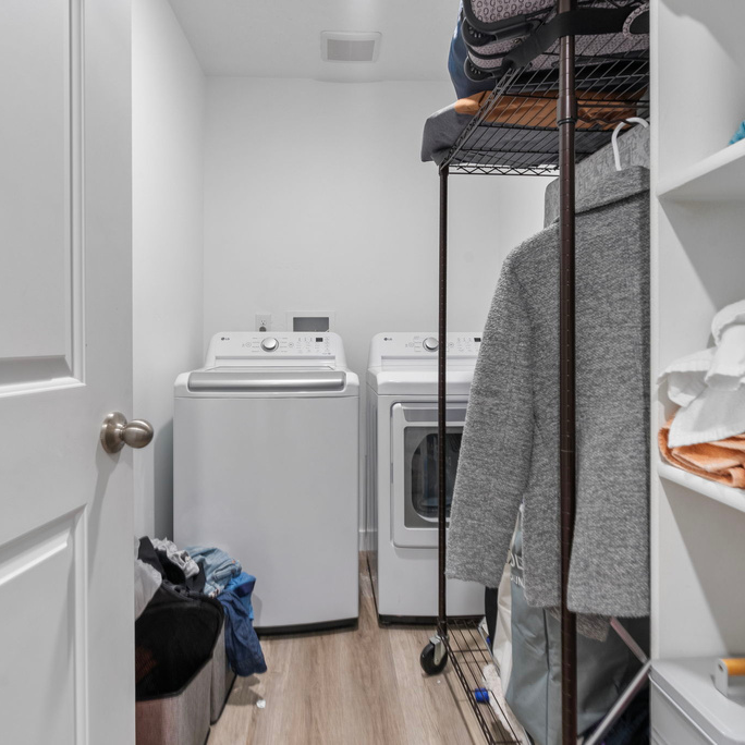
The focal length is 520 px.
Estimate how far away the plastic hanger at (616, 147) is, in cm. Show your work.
Edges: (647, 120), (615, 170)
Actual size ≈ 10.3 cm
Size in the image = √((647 − 615)² + (170 − 120)²) = 59 px
Depth = focal length × actual size / size in the image = 520 × 10.3 / 59 = 90.8 cm
